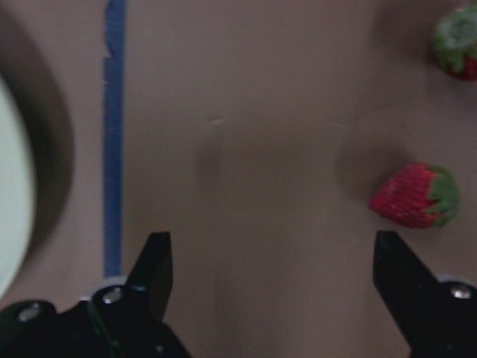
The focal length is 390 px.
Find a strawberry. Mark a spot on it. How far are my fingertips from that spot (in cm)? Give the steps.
Where the fingertips would meet: at (272, 249), depth ≈ 15.9 cm
Strawberry: at (419, 198), depth ≈ 17.4 cm
Ahead = object depth - fingertip depth = 17.4 - 15.9 = 1.5 cm
Right of the fingertips ≈ 6.6 cm
Down from the fingertips ≈ -1.9 cm
Distance = √(ahead² + right² + down²) = √(1.5² + 6.6² + (-1.9)²) = 7.0 cm
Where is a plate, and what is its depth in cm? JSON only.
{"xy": [0, 166], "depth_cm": 18.6}
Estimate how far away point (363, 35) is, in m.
0.179
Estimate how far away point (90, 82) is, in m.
0.186
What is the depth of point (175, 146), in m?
0.195
